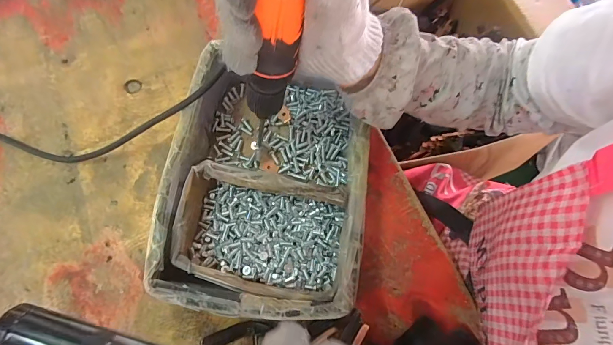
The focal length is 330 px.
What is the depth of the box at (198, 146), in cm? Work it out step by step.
Edges: (217, 41), (217, 314)
Physical size: about 26.5 cm
Size in pixels = 314 - 41 = 273 px
Depth = focal length * physical size / size in pixels = 330 * 26.5 / 273 = 32.0 cm
